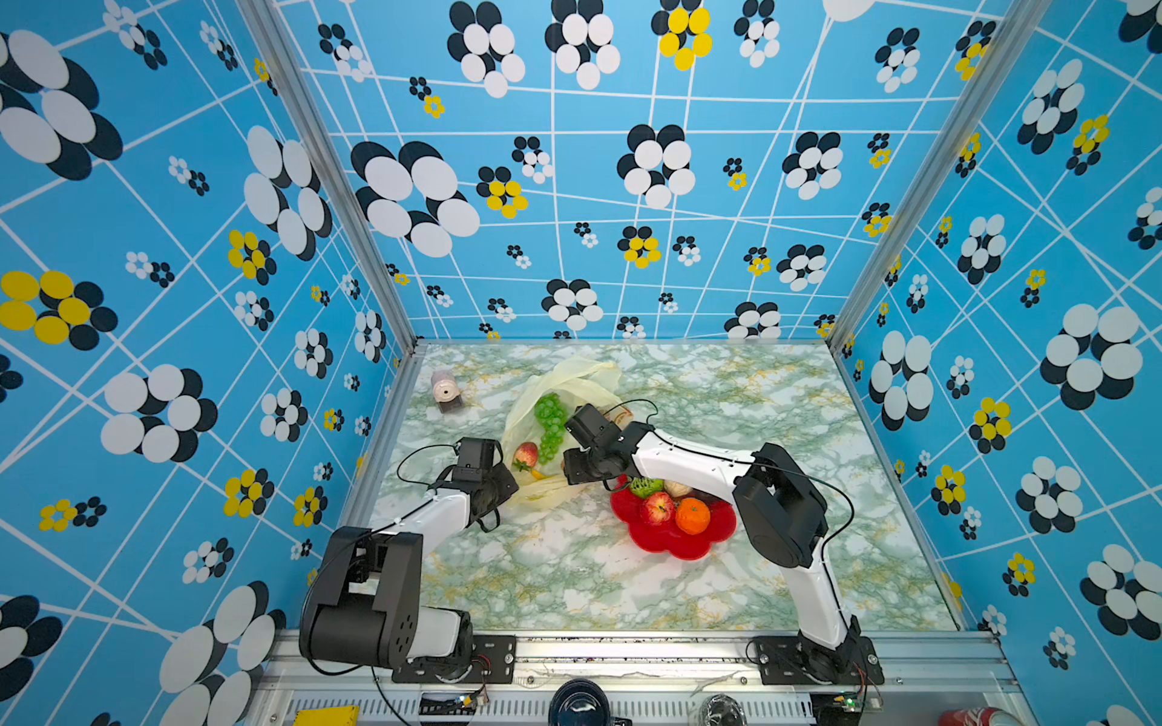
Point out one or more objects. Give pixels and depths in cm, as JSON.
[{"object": "small pink roll object", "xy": [445, 386], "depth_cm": 102.2}]
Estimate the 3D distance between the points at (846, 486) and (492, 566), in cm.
75.5
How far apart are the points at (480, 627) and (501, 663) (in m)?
0.074
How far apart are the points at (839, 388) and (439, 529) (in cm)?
100.5
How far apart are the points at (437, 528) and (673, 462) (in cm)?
32.3
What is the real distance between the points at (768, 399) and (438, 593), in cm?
84.8
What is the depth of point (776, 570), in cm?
84.8
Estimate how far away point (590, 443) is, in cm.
75.5
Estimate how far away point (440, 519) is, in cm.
57.7
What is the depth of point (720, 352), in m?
1.206
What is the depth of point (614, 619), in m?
0.795
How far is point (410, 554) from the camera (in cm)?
45.4
